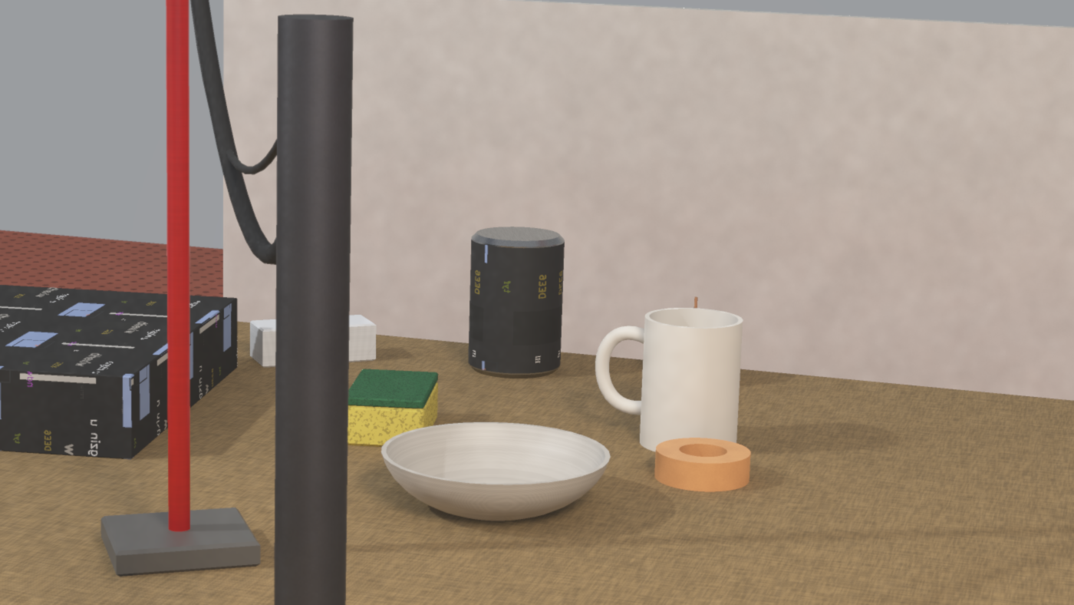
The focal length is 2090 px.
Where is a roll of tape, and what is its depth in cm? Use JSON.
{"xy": [702, 464], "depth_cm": 135.8}
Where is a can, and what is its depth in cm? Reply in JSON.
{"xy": [515, 302], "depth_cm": 163.3}
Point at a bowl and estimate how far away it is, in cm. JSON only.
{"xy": [495, 464], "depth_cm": 136.5}
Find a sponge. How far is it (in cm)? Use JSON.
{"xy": [390, 404], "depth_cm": 143.4}
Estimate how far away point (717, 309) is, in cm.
205.8
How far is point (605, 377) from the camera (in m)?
1.484
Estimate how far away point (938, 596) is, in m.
1.175
